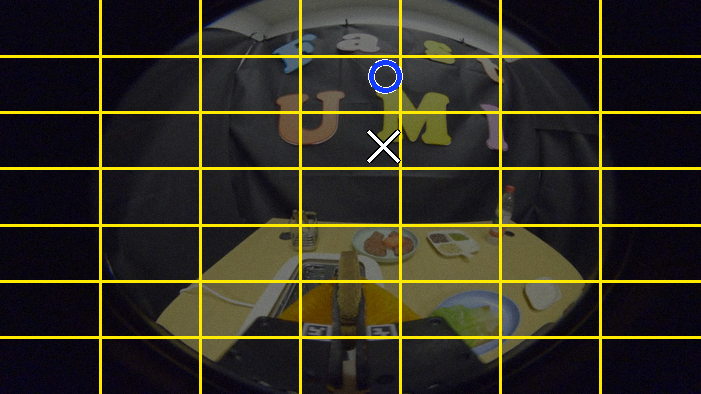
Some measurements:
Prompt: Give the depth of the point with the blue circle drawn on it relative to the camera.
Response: Approx. 0.627 meters

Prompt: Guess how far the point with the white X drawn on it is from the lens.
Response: Approx. 0.732 meters

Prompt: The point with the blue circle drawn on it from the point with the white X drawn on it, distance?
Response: Approx. 0.420 meters

